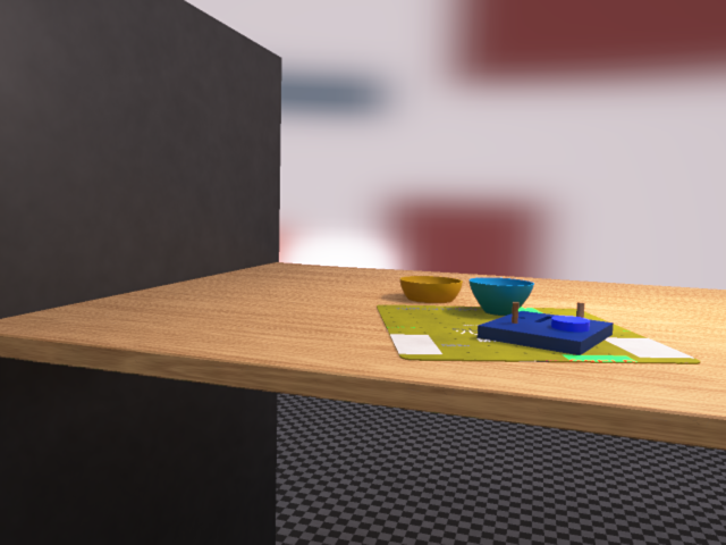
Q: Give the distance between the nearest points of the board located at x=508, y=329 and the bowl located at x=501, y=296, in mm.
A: 27
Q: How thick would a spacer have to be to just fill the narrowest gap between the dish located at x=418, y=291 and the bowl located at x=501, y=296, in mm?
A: 53
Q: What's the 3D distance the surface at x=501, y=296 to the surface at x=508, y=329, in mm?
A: 163
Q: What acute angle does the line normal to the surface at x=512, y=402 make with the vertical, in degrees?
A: 90
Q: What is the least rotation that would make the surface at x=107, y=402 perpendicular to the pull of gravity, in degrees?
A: 90
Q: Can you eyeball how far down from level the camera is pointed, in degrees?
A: 7
